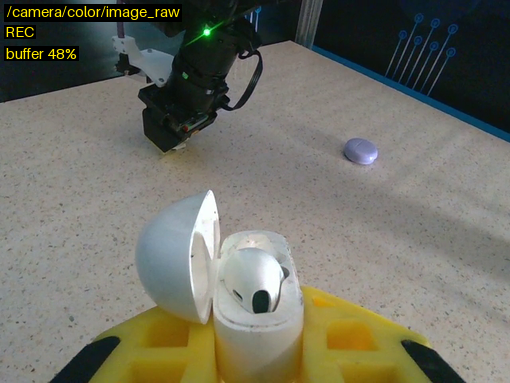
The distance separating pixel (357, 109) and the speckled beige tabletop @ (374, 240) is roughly 0.319 metres.
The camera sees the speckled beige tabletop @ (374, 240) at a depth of 0.362 metres.
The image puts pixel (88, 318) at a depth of 0.264 metres.
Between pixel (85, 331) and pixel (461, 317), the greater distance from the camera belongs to pixel (461, 317).
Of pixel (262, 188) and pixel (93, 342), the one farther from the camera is pixel (262, 188).
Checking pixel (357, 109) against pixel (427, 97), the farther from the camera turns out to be pixel (427, 97).
